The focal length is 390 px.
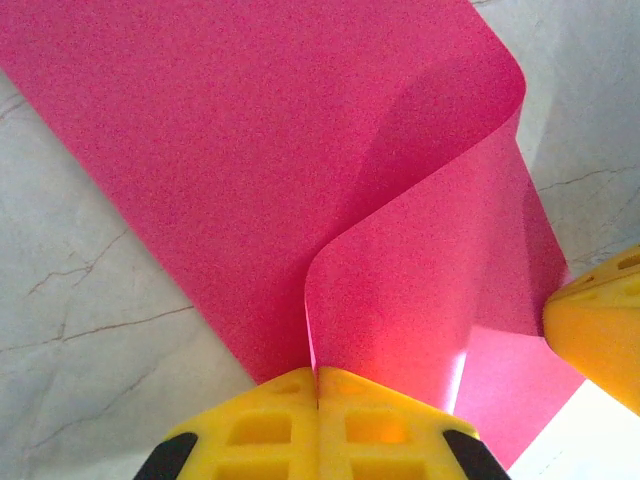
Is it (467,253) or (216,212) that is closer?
(216,212)

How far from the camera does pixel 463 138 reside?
10.2 cm

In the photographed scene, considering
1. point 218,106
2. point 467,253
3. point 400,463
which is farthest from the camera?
point 467,253

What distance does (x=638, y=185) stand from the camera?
0.133m

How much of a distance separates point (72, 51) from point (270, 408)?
0.242ft

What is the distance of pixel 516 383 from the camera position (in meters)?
0.118

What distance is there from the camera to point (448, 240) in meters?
0.102

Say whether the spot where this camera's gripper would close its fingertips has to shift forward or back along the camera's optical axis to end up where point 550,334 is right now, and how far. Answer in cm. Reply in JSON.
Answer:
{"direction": "forward", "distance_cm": 2.5}

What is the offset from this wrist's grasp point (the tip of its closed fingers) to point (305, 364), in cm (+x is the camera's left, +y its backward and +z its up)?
(0.3, 0.1, 0.6)

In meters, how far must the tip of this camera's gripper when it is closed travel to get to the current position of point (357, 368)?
0.011

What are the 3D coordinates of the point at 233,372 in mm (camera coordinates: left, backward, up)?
(18, -87, -29)

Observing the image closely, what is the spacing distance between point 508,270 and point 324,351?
60 mm

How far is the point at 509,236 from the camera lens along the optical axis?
0.111m

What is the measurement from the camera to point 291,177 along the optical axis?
0.086m

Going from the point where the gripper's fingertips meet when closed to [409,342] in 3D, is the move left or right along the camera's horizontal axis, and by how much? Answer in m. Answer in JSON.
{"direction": "right", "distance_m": 0.024}

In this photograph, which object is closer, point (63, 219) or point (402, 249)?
point (63, 219)

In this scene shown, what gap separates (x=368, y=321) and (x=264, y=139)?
4.9 cm

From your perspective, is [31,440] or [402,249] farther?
[402,249]

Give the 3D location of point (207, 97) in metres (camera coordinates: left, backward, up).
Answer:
(0.021, -0.078, 0.029)

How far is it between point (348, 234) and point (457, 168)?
3.5cm

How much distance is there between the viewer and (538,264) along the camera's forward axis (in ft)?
0.384

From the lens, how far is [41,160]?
7.0 cm

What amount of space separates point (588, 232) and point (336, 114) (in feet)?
0.313

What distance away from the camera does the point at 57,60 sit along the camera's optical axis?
0.069 m

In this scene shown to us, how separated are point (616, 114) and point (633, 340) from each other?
0.249ft

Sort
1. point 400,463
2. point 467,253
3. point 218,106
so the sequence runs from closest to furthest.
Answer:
point 400,463 < point 218,106 < point 467,253

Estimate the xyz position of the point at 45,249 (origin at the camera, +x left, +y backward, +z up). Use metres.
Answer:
(0.050, -0.072, -0.001)
